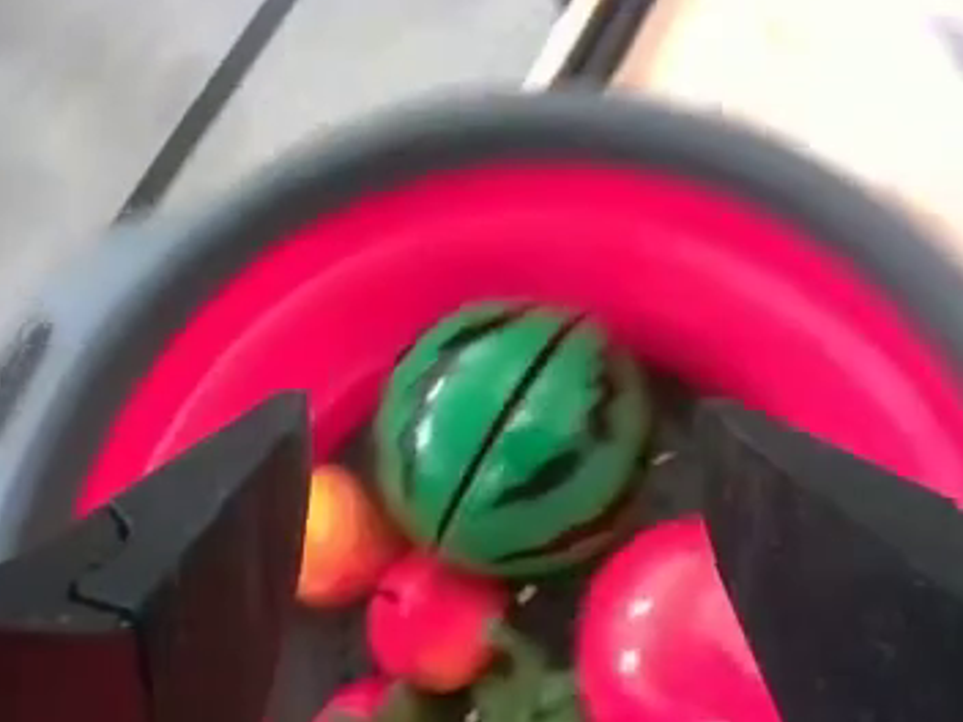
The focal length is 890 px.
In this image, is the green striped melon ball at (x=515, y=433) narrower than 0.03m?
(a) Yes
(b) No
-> b
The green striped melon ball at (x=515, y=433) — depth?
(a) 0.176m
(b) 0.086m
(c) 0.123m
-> a
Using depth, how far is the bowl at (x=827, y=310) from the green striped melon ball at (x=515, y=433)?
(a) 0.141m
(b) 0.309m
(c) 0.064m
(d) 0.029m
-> c
